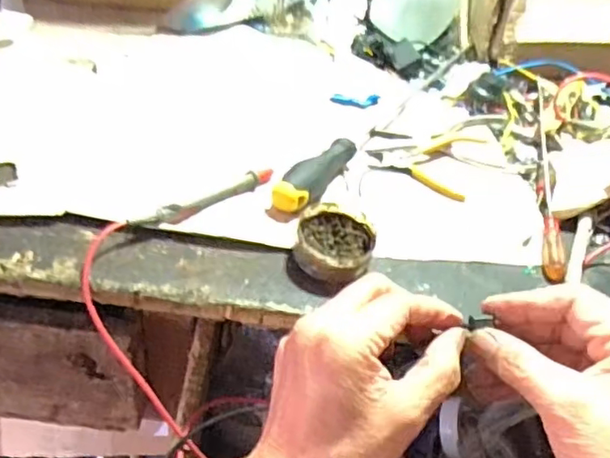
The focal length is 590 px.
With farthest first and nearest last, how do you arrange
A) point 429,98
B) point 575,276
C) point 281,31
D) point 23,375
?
point 281,31
point 429,98
point 23,375
point 575,276

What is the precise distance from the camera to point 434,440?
49.3 cm

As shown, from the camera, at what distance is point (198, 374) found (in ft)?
1.41

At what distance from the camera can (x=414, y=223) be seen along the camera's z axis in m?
0.45

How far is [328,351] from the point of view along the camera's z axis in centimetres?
28.7

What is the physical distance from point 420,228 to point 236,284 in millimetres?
153

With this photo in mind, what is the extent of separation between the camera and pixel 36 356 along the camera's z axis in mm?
445

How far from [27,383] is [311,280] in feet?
0.84

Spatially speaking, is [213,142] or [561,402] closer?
[561,402]

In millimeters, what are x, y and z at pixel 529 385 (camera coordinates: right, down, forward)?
(113, 79, 294)

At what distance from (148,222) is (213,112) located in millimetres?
182

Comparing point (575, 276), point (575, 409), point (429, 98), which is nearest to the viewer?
point (575, 409)

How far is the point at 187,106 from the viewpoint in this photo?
53.9 centimetres

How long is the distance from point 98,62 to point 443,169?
34.1 centimetres

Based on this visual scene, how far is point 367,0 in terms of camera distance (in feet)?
2.31

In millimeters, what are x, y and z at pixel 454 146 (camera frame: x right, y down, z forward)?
(133, -73, 523)

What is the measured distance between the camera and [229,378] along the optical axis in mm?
495

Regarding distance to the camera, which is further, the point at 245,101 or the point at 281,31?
the point at 281,31

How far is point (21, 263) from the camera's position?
372 mm

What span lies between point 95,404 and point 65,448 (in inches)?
13.17

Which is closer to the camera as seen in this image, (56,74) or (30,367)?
(30,367)

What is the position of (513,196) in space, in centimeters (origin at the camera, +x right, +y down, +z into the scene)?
(17.3, -2.7, 48.8)

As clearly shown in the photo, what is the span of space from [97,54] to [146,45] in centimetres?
5.5
